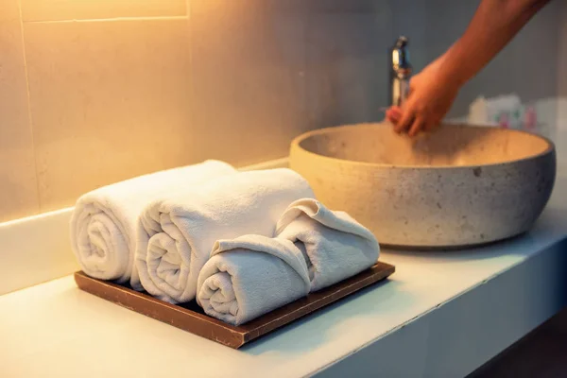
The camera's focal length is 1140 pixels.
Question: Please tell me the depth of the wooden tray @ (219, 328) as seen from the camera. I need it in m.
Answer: 1.43

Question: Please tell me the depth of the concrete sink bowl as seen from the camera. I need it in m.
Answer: 1.66

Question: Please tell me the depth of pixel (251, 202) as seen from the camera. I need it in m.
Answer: 1.55

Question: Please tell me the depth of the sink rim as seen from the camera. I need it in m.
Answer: 1.66

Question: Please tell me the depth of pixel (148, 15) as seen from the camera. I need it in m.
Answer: 1.73

